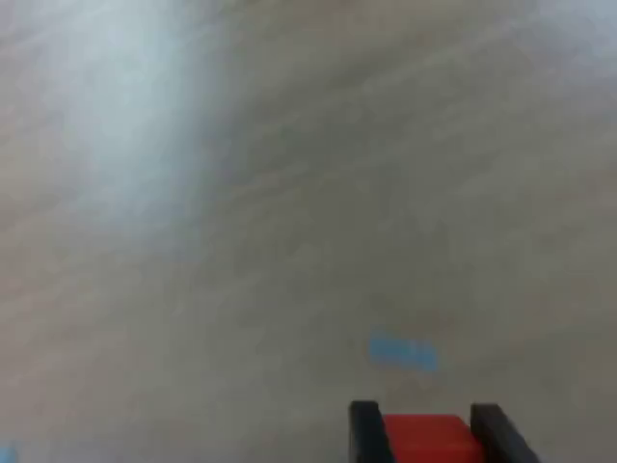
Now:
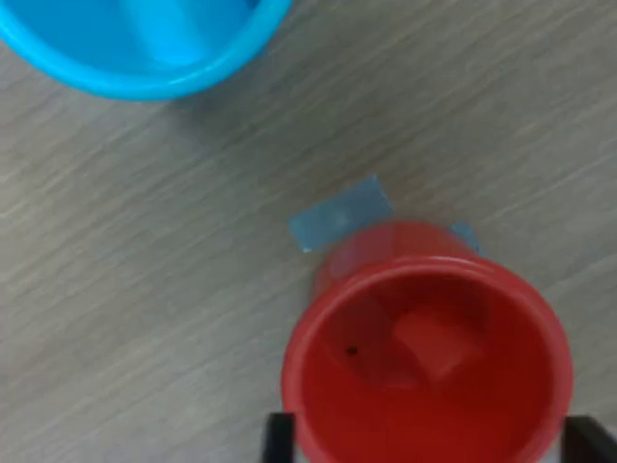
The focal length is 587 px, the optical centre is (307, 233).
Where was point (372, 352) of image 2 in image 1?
out of view
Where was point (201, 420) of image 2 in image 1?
out of view
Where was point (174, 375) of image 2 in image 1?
out of view
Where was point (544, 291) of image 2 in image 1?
out of view
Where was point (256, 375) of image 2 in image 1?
out of view
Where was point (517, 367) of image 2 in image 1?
out of view
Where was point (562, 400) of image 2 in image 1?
out of view
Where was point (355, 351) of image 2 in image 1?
out of view
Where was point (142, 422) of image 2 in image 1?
out of view
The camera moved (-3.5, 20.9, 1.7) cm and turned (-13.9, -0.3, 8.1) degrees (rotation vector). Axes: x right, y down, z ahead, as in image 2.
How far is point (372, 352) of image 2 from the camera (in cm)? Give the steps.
Match in image 1: out of view, so can't triangulate
Depth by eye ≈ 26.6 cm
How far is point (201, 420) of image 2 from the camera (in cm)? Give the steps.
Match in image 1: out of view, so can't triangulate
Depth by eye ≈ 28.6 cm
